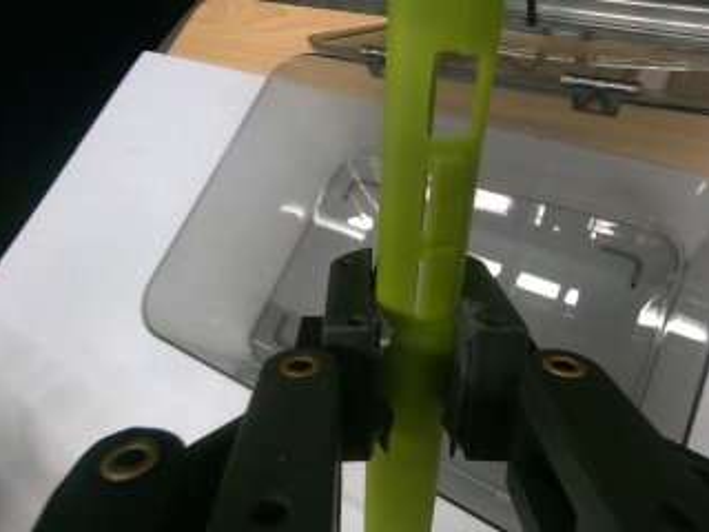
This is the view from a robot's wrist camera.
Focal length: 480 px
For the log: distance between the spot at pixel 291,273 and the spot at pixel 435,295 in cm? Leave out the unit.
25.4
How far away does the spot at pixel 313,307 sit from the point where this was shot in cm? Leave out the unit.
31.8
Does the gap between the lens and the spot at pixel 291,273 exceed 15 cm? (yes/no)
yes
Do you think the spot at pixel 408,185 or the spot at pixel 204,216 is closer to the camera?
spot at pixel 408,185
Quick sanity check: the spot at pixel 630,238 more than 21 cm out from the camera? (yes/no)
yes
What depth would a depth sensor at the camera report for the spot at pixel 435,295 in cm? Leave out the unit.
8.5
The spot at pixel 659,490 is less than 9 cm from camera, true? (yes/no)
yes
